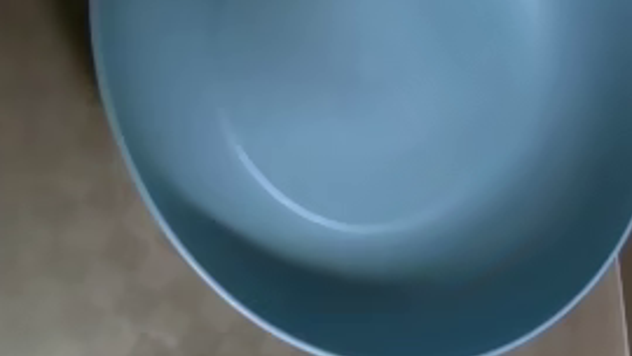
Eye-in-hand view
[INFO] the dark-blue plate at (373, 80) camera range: 11.0 in
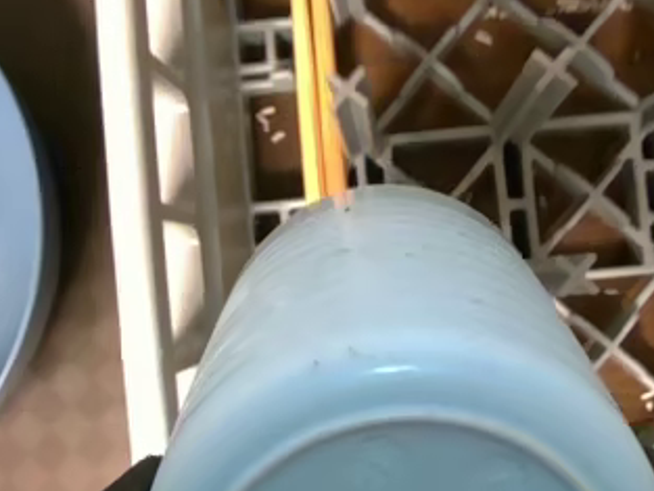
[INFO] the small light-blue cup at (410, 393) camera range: 2.6 in
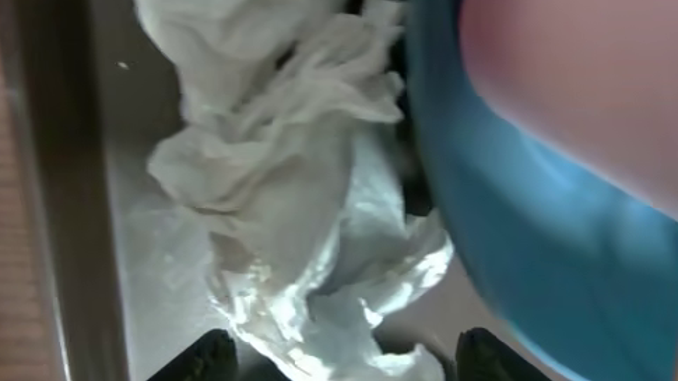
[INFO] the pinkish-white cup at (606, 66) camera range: 2.4 in
